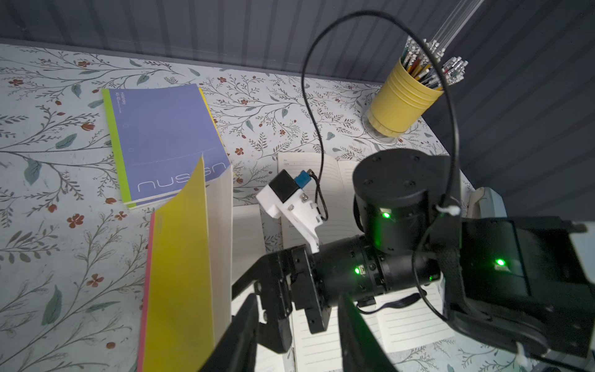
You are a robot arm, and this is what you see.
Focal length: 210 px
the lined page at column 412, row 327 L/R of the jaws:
right
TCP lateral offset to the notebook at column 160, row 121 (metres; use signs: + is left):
0.23
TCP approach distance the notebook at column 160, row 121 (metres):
0.30
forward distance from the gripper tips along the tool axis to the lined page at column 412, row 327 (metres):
0.13
